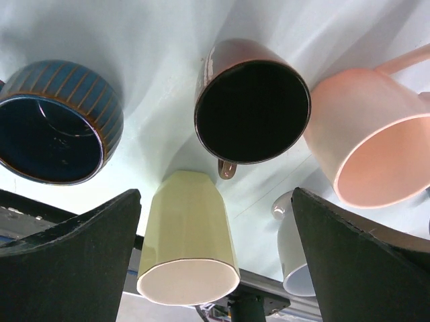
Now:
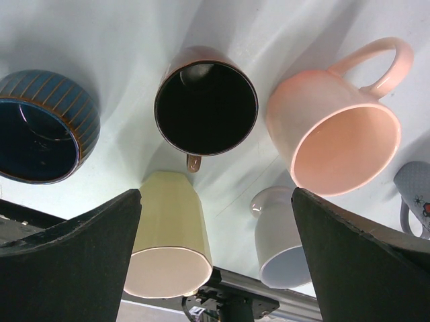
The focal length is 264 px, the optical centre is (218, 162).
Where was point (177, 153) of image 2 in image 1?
[204, 153]
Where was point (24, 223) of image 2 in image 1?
[38, 217]
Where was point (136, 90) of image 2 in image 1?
[163, 85]
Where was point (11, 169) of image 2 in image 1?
[30, 168]
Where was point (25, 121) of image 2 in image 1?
[44, 115]
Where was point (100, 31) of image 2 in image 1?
[128, 18]
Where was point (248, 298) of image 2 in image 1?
[260, 296]
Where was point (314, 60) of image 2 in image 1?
[360, 57]
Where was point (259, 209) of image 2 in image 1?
[282, 211]
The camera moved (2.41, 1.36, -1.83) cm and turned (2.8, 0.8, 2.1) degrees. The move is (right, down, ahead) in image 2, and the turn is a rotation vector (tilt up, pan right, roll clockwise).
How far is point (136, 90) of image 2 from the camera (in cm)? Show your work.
Match in image 1: (163, 85)
Lens distortion: small
With the camera's turn undone = (163, 85) rotated by (-2.8, -0.8, -2.1) degrees = (157, 101)
Shift in x = 157 - 136 = 21 px
Pixels from centre = 157 - 218 = -61 px
Depth = (focal length * move right - pixels from centre * move ahead) / shift = (264 * 2.41 - (-61) * (-1.83)) / 21 = (636.24 - 111.63) / 21 = 524.61 / 21 = 25.0 cm
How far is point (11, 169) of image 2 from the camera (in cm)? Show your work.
Match in image 1: (30, 168)
Lens distortion: small
With the camera's turn undone = (30, 168) rotated by (-2.8, -0.8, -2.1) degrees = (24, 188)
Shift in y = 188 - 169 = 19 px
Pixels from centre = 188 - 162 = 26 px
Depth = (focal length * move down - pixels from centre * move ahead) / shift = (264 * 1.36 - 26 * (-1.83)) / 19 = (359.04 - (-47.58)) / 19 = 406.62 / 19 = 21.4 cm
